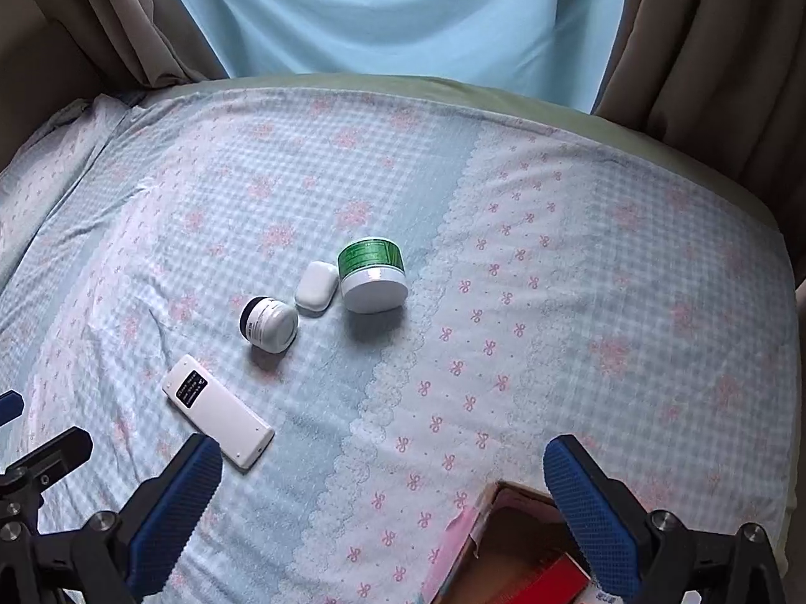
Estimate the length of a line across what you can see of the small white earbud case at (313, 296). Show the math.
Real size ≈ 6.5 cm
Edge pixels: (305, 314), (328, 263)
Size in the image = √((328 − 305)² + (314 − 263)²) = 56 px
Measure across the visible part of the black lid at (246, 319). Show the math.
Real size ≈ 4.4 cm
Edge pixels: (240, 332), (258, 296)
Size in the image = √((258 − 240)² + (332 − 296)²) = 40 px
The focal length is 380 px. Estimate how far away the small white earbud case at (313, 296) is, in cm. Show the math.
Distance = focal length × real size / size in the image = 380 × 6.5 / 56 = 44.1 cm
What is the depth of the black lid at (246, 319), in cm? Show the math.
Distance = focal length × real size / size in the image = 380 × 4.4 / 40 = 41.8 cm
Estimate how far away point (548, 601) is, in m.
0.23
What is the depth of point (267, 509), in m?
0.35
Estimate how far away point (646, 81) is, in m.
0.41
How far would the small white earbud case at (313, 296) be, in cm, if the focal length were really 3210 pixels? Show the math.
Distance = focal length × real size / size in the image = 3210 × 6.5 / 56 = 372.6 cm
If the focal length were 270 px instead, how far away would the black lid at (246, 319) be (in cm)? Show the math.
Distance = focal length × real size / size in the image = 270 × 4.4 / 40 = 29.7 cm
